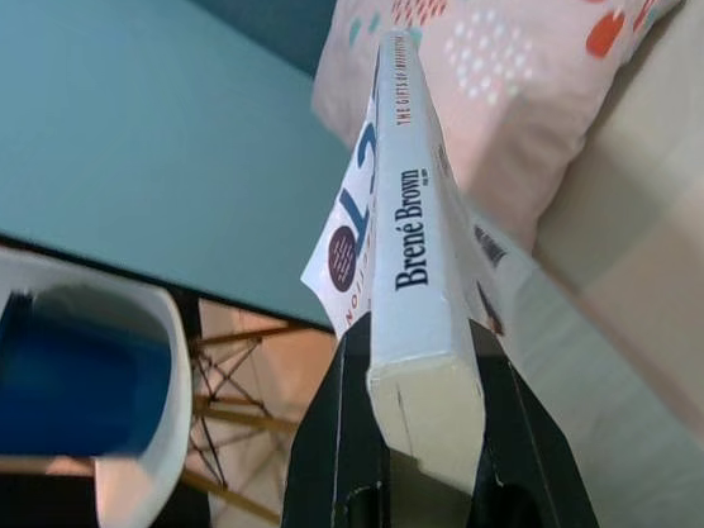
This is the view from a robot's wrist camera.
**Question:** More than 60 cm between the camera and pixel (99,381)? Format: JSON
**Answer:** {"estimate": true}

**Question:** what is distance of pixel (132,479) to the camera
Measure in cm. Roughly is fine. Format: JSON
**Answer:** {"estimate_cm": 93}

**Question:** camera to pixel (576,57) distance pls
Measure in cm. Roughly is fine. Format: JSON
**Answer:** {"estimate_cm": 37}

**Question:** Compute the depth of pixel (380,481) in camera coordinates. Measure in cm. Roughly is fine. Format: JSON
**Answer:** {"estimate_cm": 6}

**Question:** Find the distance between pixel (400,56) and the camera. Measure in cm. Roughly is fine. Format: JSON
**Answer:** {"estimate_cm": 19}

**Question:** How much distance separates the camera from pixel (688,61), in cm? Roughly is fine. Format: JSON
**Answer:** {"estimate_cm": 40}

